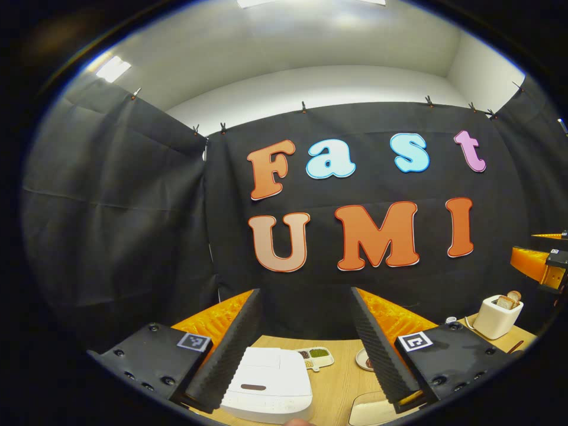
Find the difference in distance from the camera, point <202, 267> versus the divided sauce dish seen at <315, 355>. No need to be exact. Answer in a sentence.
Seen from the camera, point <202, 267> lies further off than the divided sauce dish seen at <315, 355> by about 431 mm.

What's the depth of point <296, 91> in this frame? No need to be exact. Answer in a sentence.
In camera coordinates, point <296, 91> has a depth of 1476 mm.

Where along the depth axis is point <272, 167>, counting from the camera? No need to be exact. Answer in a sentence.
Seen from the camera, point <272, 167> lies at a depth of 986 mm.

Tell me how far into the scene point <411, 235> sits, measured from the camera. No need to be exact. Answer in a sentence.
Seen from the camera, point <411, 235> lies at a depth of 661 mm.

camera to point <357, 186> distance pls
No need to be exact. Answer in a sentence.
Point <357, 186> has a depth from the camera of 791 mm.

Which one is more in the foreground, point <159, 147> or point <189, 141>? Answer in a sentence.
Between point <159, 147> and point <189, 141>, the one more in the foreground is point <159, 147>.

